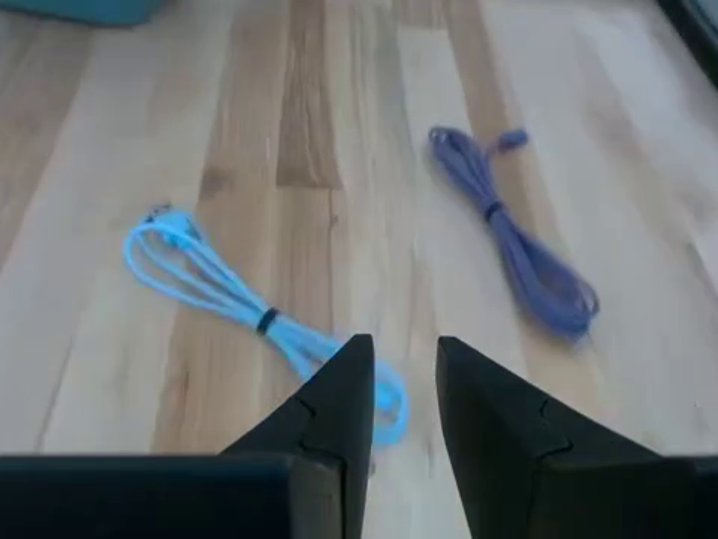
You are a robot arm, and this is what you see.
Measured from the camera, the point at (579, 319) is 25.1 centimetres away.
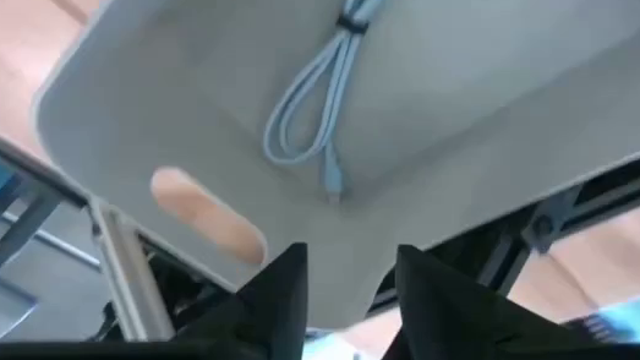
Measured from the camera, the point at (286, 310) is 7.2 centimetres away.
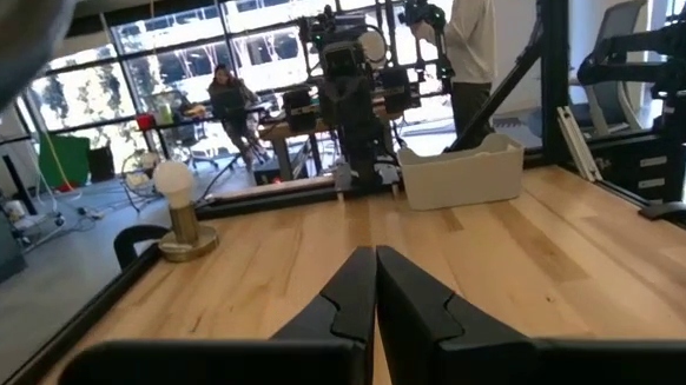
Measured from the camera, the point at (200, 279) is 54.1 centimetres away.
